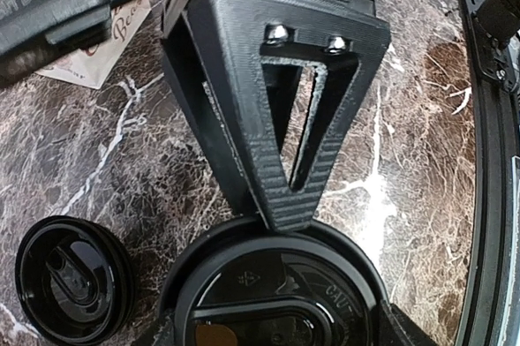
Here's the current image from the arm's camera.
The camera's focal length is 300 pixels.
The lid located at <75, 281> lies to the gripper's left.
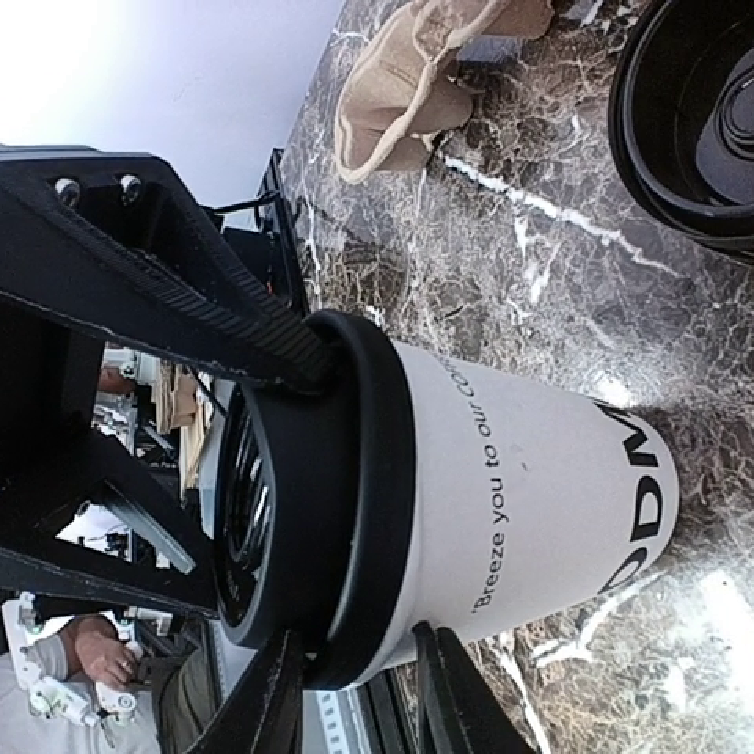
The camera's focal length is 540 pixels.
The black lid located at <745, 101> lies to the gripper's right.
